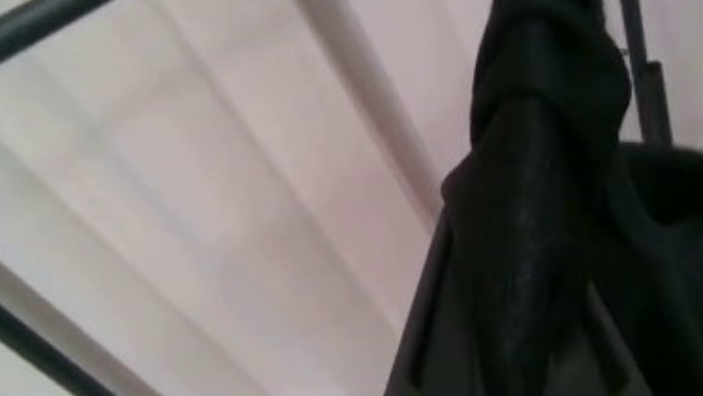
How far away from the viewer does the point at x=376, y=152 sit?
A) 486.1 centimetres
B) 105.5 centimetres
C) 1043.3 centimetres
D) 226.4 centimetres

B

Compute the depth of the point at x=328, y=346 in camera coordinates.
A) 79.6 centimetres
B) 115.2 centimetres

B

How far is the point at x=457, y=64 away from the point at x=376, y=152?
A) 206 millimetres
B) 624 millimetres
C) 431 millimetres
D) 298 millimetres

A

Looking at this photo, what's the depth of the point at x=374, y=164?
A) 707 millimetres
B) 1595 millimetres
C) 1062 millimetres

C

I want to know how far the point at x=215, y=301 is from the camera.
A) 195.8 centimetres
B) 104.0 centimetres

B

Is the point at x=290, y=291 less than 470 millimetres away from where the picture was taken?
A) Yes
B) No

B

